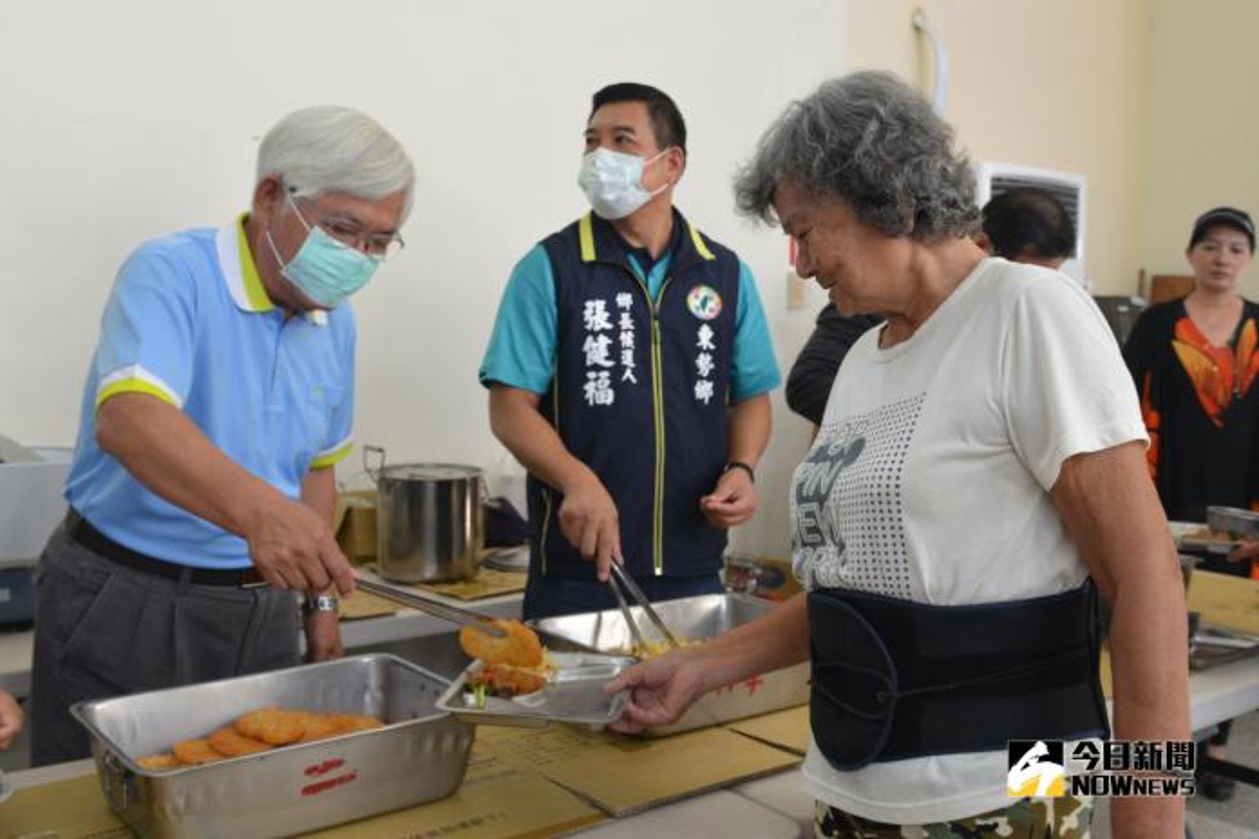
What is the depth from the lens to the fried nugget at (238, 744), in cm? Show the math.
Edge pixels: (205, 738), (271, 748)
Physical span across the line of sight ≈ 7.6 cm
Span in pixels = √((271 - 205)² + (748 - 738)²) = 67 px
Focal length ≈ 1130 px
Distance = focal length × physical span / span in pixels = 1130 × 7.6 / 67 = 128.2 cm
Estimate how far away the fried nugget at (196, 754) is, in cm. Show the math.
Edge pixels: (172, 758), (213, 748)
Physical span across the line of sight ≈ 4.8 cm
Span in pixels = √((213 - 172)² + (758 - 748)²) = 42 px
Distance = focal length × physical span / span in pixels = 1130 × 4.8 / 42 = 129.1 cm
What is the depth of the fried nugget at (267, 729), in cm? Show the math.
Edge pixels: (231, 726), (304, 726)
Physical span across the line of sight ≈ 8.4 cm
Span in pixels = 304 - 231 = 73 px
Distance = focal length × physical span / span in pixels = 1130 × 8.4 / 73 = 130.0 cm
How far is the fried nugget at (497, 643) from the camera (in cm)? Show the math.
Edge pixels: (459, 640), (543, 648)
Physical span across the line of sight ≈ 11.0 cm
Span in pixels = √((543 - 459)² + (648 - 640)²) = 84 px
Distance = focal length × physical span / span in pixels = 1130 × 11.0 / 84 = 148.0 cm
